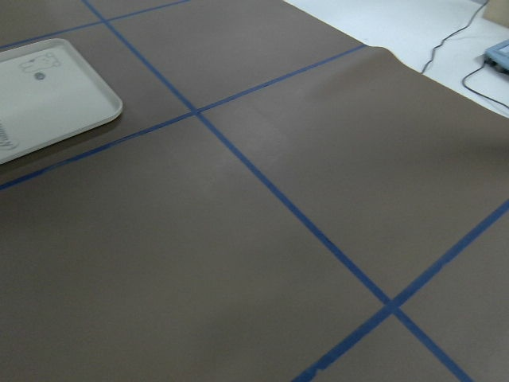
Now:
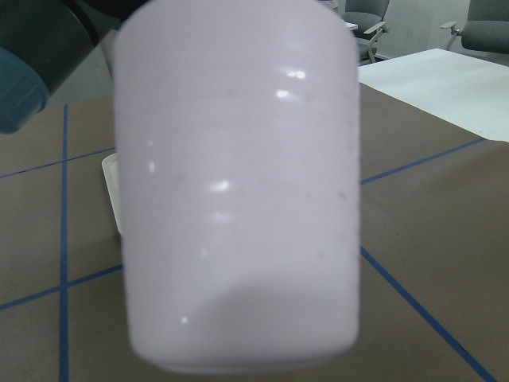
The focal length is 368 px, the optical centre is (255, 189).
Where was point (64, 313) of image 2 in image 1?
out of view
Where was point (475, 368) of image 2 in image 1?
[337, 255]
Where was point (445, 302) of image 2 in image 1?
[317, 202]
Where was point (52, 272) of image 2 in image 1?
out of view
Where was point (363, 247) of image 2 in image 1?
[245, 157]
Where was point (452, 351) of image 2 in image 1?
[319, 243]
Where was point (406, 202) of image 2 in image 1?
[288, 110]
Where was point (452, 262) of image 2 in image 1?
[325, 164]
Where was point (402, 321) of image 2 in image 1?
[277, 223]
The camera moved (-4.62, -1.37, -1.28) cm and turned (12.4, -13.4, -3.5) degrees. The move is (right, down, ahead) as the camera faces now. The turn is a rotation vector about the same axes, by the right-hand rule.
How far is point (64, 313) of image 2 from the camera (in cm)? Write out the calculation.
In image 1: out of view, so can't triangulate
Depth by eye ≈ 47.9 cm
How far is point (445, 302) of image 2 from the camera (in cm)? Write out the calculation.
In image 1: (317, 202)
Lens distortion: small
With the camera's turn undone = (317, 202) rotated by (-12.4, 13.4, 3.5) degrees = (411, 295)
Disparity in x = 411 − 445 = -34 px
Pixels from centre = 411 − 255 = 156 px
Depth = (focal length × move right − pixels from centre × move ahead) ÷ disparity = (368 × (-4.62) − 156 × (-1.28)) ÷ (-34) = (-1700.16 − (-199.68)) ÷ (-34) = -1500.48 ÷ (-34) = 44.1 cm
